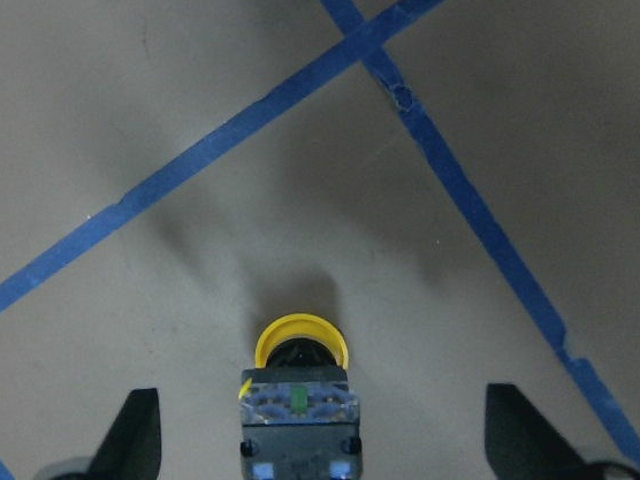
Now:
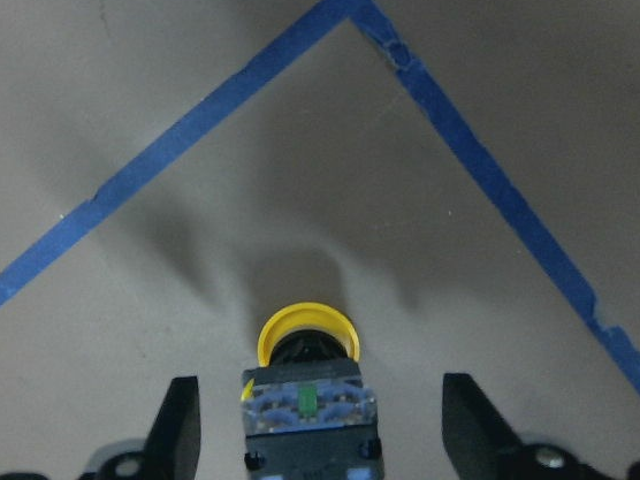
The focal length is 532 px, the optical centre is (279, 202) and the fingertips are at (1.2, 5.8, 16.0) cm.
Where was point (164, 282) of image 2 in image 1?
[175, 285]
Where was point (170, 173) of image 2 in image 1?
[190, 185]
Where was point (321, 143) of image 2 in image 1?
[327, 174]
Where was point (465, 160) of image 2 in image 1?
[455, 196]
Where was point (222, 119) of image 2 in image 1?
[241, 140]
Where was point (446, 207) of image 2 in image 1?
[434, 237]
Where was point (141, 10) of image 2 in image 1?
[178, 39]
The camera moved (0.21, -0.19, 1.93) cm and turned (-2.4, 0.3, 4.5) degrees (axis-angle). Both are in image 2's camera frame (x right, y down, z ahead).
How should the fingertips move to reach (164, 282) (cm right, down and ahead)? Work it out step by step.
Same point in image 1: (175, 285)
Lens distortion: small
Corrected for the turn = (175, 285) rotated by (2.4, -0.3, -4.5) degrees = (179, 270)
Shift in x = 179 - 164 = 15 px
Pixels from centre = 179 - 279 = -100 px
Depth = (focal length · move right - pixels from centre · move ahead) / shift = (532 · 0.21 - (-100) · 1.93) / 15 = (111.72 - (-193)) / 15 = 304.72 / 15 = 20.3 cm
Right of the camera = (x - centre x) · depth / focal length = (164 - 279) · 20.3 / 532 = -4.4 cm
Down from the camera = (y - centre y) · depth / focal length = (282 - 202) · 20.3 / 532 = 3.1 cm
From the fingertips = (right, down, depth) - fingertips = (-4.4, 3.1, 20.3) - (1.2, 5.8, 16.0) = (-5.6, -2.7, 4.3) cm
Between the fingers? no
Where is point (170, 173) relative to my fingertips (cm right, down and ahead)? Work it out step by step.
Same point in image 1: (190, 185)
Lens distortion: small
Corrected for the turn = (190, 185) rotated by (2.4, -0.3, -4.5) degrees = (185, 170)
Shift in x = 185 - 170 = 15 px
Pixels from centre = 185 - 279 = -94 px
Depth = (focal length · move right - pixels from centre · move ahead) / shift = (532 · 0.21 - (-94) · 1.93) / 15 = (111.72 - (-181.42)) / 15 = 293.14 / 15 = 19.5 cm
Right of the camera = (x - centre x) · depth / focal length = (170 - 279) · 19.5 / 532 = -4.0 cm
Down from the camera = (y - centre y) · depth / focal length = (173 - 202) · 19.5 / 532 = -1.1 cm
From the fingertips = (right, down, depth) - fingertips = (-4.0, -1.1, 19.5) - (1.2, 5.8, 16.0) = (-5.2, -6.9, 3.5) cm
Between the fingers? no
